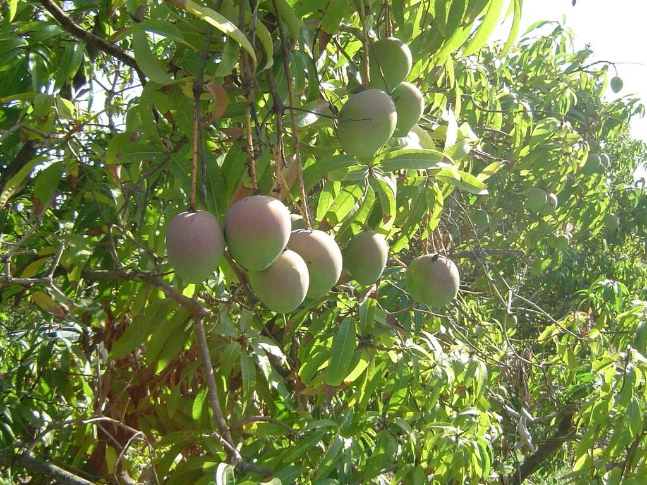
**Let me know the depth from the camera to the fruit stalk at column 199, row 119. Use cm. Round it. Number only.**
117

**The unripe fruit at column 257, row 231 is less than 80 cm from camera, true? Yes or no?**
No

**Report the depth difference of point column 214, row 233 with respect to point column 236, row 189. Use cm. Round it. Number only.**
-22

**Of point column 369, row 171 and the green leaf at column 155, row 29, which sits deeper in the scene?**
point column 369, row 171

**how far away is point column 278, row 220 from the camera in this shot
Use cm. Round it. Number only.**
118

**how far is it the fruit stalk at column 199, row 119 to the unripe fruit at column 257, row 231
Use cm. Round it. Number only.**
16

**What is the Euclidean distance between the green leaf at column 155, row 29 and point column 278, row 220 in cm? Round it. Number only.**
30

